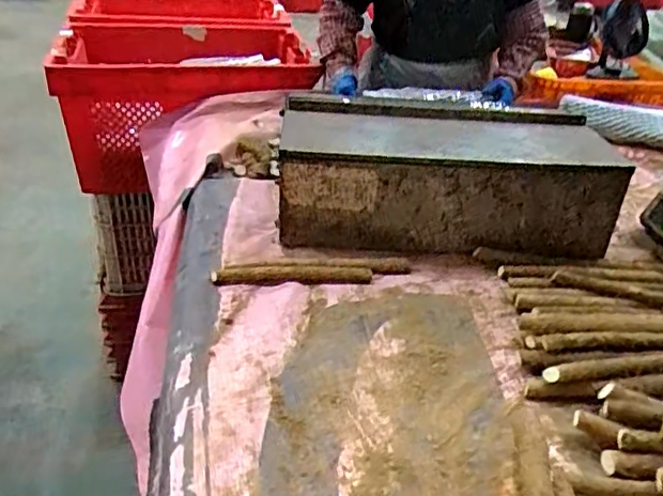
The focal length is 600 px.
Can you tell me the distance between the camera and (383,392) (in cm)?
68.3

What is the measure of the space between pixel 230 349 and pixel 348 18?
2.749 feet

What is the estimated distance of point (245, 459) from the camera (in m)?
0.583

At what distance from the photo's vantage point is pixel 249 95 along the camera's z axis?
1.297 meters

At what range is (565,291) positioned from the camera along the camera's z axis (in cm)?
81.6

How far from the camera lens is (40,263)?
2086 mm

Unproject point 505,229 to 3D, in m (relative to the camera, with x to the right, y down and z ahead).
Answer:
(0.261, -0.028, 0.898)

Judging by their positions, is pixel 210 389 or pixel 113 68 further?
pixel 113 68

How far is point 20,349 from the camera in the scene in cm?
185.3

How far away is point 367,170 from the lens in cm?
84.3

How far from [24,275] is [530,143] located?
5.822 ft

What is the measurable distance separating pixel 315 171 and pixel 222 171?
325 mm

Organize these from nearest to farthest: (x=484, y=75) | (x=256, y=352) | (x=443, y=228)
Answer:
1. (x=256, y=352)
2. (x=443, y=228)
3. (x=484, y=75)

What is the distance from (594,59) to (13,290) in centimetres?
187.8

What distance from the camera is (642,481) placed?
56.9 cm

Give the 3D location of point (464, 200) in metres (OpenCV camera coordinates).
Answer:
(0.195, -0.070, 0.874)

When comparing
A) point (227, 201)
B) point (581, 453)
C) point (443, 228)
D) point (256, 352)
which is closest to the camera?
point (581, 453)

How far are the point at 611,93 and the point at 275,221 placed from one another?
91.0 cm

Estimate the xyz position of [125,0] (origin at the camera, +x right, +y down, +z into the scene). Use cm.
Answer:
(-47.2, -56.8, 137.0)

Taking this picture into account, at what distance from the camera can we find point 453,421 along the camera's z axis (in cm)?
65.1

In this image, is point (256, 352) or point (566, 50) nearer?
point (256, 352)

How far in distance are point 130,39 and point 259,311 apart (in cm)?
93.9
